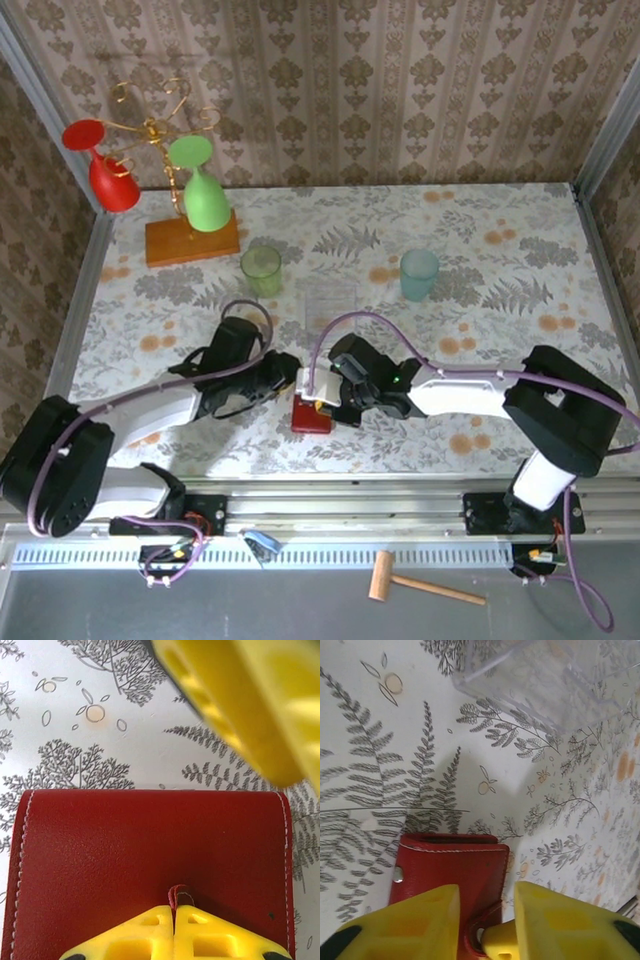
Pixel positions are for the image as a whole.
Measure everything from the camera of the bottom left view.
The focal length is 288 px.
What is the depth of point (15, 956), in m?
0.092
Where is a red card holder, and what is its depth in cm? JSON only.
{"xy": [146, 857], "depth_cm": 10.0}
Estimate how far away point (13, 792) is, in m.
0.124
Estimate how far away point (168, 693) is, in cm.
14.4
